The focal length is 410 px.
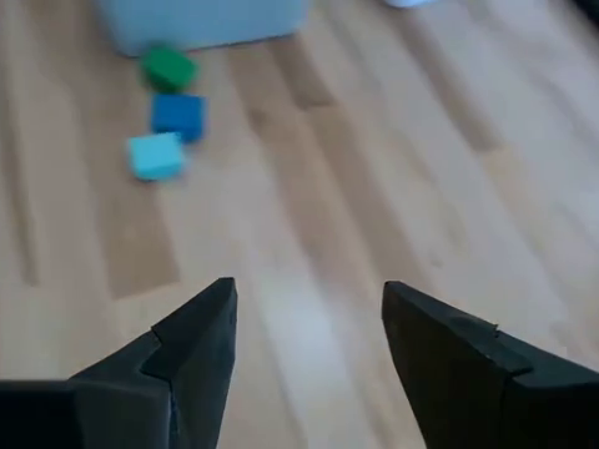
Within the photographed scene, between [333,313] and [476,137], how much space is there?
8.41 inches

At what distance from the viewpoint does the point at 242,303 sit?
0.28m

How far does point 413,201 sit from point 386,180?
28mm

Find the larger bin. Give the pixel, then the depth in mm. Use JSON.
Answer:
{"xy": [200, 21], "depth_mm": 331}

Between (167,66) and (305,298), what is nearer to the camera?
(305,298)

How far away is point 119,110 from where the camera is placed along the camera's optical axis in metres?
0.33

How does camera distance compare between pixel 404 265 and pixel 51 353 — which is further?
pixel 404 265

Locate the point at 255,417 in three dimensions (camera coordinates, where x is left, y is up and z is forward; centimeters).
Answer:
(2.7, -11.8, 24.6)

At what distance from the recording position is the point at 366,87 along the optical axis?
1.243 ft

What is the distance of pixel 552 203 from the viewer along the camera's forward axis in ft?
1.16

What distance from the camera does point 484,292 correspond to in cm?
30.8

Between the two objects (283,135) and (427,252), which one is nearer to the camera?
(427,252)

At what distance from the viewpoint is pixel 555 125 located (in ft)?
1.29

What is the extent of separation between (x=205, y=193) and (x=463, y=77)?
10.91 inches

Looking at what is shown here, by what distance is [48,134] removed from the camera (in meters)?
0.30

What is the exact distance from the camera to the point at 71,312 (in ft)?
0.83

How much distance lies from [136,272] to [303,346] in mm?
124

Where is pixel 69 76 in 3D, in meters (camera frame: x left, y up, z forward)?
(0.196, 0.126, 0.332)
